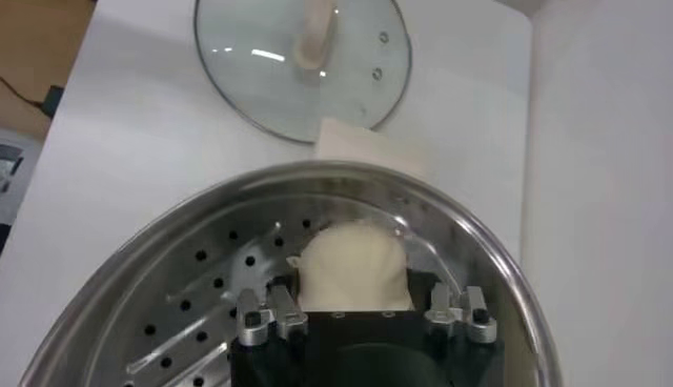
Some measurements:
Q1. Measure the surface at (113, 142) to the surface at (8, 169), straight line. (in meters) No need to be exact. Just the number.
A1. 0.62

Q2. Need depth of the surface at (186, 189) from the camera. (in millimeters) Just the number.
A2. 382

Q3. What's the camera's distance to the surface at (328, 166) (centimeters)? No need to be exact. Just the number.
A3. 20

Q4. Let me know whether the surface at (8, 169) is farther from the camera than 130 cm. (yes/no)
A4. No

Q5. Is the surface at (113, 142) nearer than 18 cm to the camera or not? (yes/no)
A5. No

